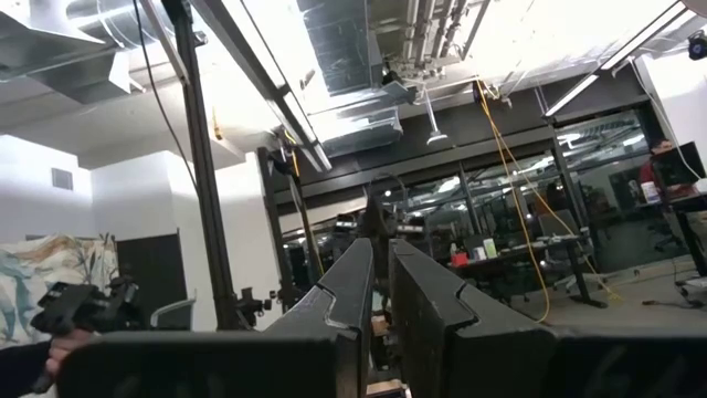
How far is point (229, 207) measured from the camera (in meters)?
3.892

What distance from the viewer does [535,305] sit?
448.0 cm

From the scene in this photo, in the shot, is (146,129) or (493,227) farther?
(493,227)

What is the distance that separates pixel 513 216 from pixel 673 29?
283.2 centimetres

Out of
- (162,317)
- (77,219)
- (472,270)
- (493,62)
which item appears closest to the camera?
(162,317)

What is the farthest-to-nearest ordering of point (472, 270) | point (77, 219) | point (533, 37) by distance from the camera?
point (472, 270)
point (533, 37)
point (77, 219)

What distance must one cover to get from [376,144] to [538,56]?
229.0 cm

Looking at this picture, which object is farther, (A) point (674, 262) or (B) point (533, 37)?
(A) point (674, 262)

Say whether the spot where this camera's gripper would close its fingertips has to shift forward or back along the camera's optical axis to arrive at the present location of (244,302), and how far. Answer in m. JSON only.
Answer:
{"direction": "forward", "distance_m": 1.871}

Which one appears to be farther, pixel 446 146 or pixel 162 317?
pixel 446 146

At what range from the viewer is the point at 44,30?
2270 mm

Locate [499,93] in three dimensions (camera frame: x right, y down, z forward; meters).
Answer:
(2.037, -1.412, 4.892)

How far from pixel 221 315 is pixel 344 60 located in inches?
123.36

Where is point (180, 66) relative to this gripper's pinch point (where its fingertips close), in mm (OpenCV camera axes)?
(-419, -330, 748)

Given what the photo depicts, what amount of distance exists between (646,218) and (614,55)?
84.37 inches

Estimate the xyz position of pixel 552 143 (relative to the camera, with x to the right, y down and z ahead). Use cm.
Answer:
(282.2, -74.8, 498.8)

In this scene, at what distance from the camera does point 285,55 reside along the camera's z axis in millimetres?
3209

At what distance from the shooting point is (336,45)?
10.662ft

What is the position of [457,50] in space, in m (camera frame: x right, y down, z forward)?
(1.174, -1.606, 3.927)

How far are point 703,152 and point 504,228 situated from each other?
85.25 inches

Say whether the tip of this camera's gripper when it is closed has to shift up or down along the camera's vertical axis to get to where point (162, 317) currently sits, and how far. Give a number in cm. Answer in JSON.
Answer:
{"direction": "down", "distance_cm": 67.4}

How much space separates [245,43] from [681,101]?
522.3 cm

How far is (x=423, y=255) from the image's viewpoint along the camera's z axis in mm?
92

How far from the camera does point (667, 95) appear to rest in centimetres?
447.6

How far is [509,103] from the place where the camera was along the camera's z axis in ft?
16.726

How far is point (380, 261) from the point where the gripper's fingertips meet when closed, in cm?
56.1

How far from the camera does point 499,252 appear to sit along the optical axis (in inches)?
184.58
